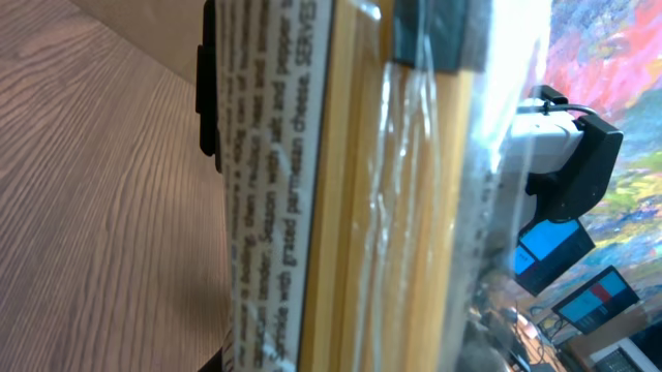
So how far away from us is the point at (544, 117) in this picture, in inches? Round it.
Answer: 13 in
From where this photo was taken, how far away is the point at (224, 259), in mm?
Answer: 470 mm
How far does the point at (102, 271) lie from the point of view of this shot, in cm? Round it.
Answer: 33 cm
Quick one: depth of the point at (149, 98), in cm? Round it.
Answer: 59 cm
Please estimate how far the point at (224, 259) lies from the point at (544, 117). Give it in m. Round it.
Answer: 0.42 m
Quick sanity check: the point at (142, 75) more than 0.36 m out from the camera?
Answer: Yes
